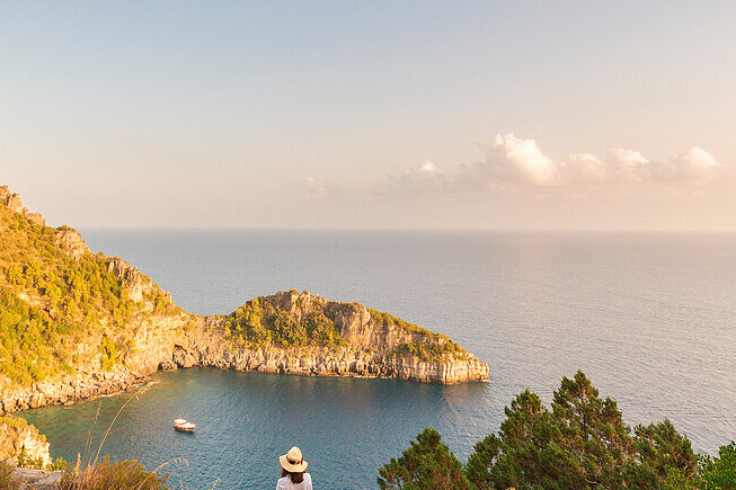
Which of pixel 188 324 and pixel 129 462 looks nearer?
pixel 129 462

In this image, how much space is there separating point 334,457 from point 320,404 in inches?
478

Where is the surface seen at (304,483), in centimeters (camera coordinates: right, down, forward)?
(-96, 322, 611)

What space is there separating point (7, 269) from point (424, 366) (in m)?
61.0

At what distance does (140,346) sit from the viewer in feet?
204

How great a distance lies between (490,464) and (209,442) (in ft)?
140

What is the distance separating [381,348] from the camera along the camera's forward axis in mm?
68988

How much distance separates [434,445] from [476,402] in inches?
2117

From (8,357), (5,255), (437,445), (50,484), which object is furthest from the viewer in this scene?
(5,255)

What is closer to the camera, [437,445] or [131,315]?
[437,445]

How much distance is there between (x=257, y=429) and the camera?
4875cm

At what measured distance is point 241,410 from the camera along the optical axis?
5307 cm

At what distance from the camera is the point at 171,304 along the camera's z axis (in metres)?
70.6

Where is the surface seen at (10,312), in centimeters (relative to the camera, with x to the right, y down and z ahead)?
(-4762, 912, 5131)

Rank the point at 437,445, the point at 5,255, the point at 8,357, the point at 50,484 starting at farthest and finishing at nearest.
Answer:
the point at 5,255
the point at 8,357
the point at 437,445
the point at 50,484

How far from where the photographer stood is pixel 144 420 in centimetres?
4776

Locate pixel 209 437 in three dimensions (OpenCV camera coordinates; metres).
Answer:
(-17.48, 20.41, 45.75)

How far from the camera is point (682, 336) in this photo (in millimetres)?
88976

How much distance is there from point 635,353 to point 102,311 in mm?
82419

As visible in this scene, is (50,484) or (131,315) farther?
(131,315)

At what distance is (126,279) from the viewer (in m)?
67.1

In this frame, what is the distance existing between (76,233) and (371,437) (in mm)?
58418

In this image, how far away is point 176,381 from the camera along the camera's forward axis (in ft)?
198
